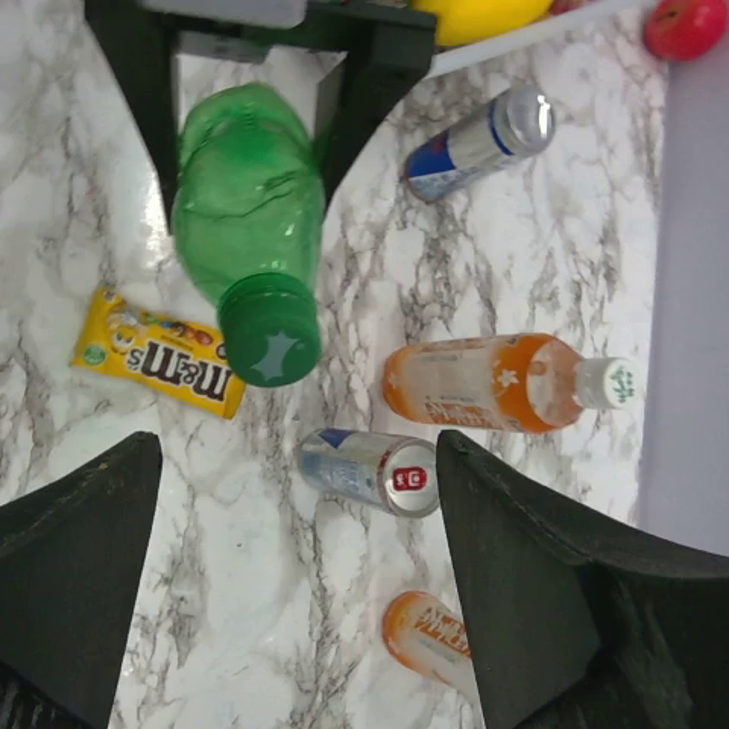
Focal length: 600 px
To crop away whatever lies beyond the dark green cap @ (266, 312), on the side opposite the orange bottle @ (526, 383), which edge of the image would you trim, left or right?

left

Which way, right or left, should the green bottle @ (249, 204) be pushed, as seen from the camera, to bring it to the middle of the picture?

right

With columns numbered from the right edge, is the column shift that would bring the green bottle @ (249, 204) to the centre positive or negative?

negative

If the dark green cap @ (266, 312) were knocked directly away from the orange bottle @ (526, 383), would it slide toward the left or right edge of the picture?

left

